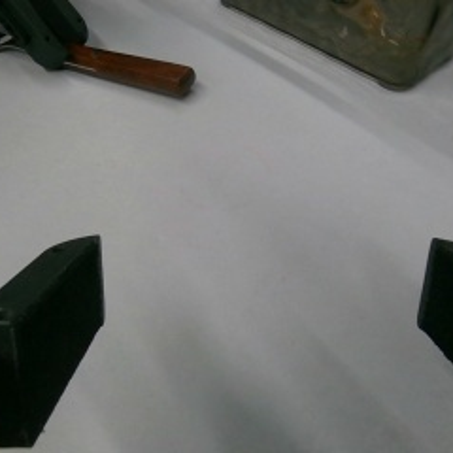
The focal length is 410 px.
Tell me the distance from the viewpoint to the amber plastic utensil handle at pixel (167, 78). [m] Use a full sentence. The distance between the lens and the amber plastic utensil handle at pixel (167, 78) is 0.21 meters.
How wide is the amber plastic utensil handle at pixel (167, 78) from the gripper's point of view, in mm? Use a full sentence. In reality, the amber plastic utensil handle at pixel (167, 78) is 17 millimeters wide.
